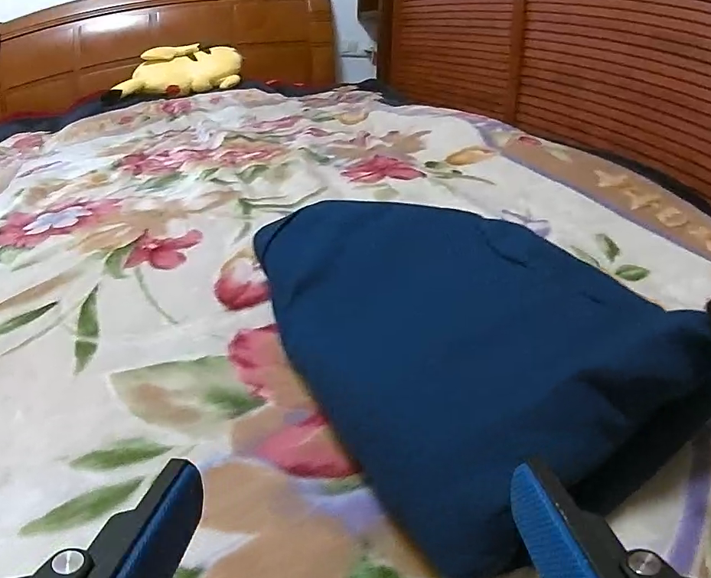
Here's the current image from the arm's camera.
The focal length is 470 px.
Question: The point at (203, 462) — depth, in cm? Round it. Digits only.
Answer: 23

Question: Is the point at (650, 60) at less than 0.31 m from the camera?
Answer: No.

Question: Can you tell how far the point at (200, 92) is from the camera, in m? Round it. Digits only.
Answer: 1.41

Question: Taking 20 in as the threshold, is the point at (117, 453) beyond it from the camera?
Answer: No.

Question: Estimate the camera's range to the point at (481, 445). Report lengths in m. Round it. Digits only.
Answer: 0.17

